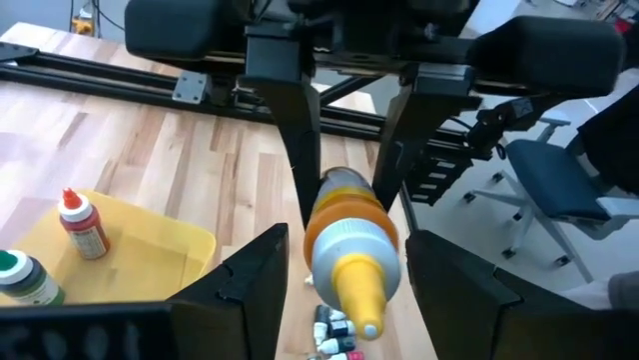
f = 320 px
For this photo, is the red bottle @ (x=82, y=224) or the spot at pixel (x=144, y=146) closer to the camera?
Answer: the red bottle @ (x=82, y=224)
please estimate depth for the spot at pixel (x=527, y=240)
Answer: around 1.944 m
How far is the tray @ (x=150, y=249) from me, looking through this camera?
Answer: around 0.431 m
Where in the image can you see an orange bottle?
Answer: (x=348, y=245)
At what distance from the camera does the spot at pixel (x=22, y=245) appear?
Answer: around 0.391 m
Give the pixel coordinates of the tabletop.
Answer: (x=119, y=150)
